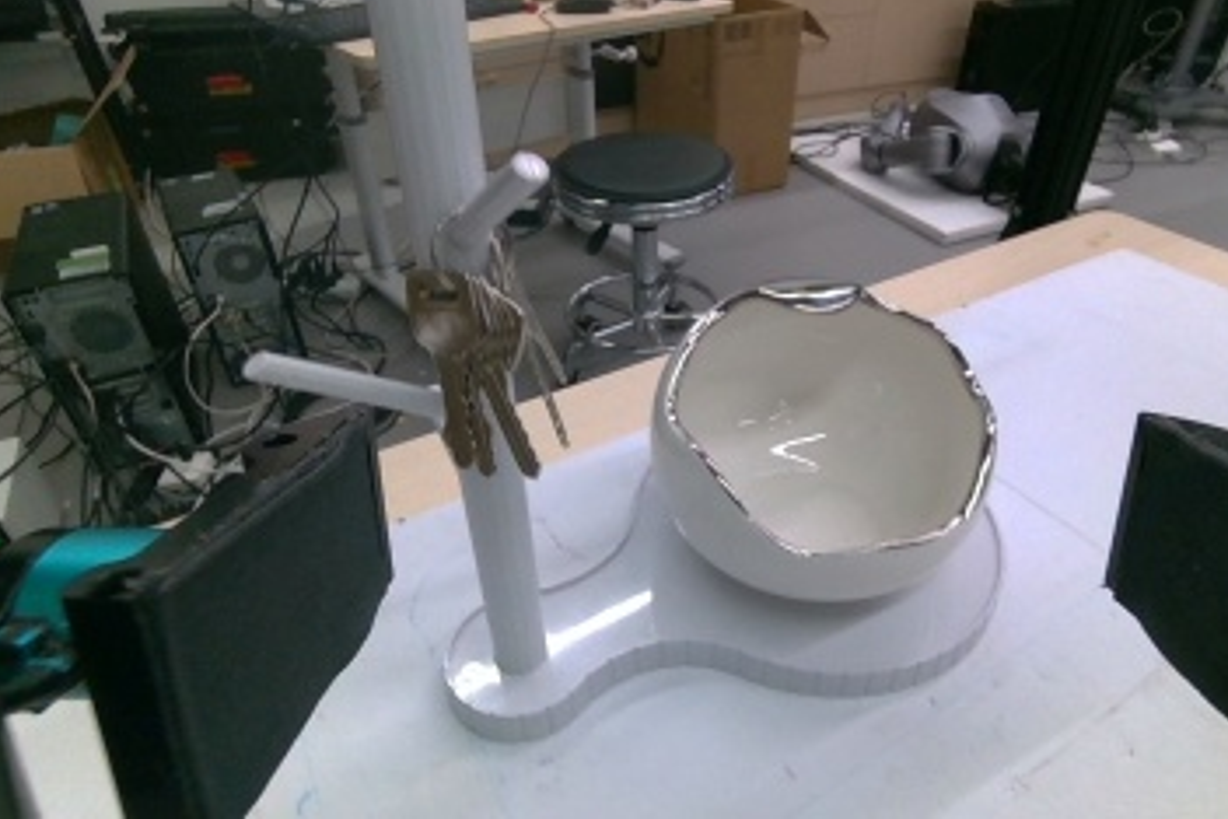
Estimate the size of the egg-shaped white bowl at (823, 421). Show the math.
Physical span ~ 12.9 cm
Opposite edges: (652, 442), (995, 442)
Span in the image = 995 - 652 = 343 px
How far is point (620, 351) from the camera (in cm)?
152.0
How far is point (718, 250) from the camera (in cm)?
208.8
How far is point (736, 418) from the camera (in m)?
0.34
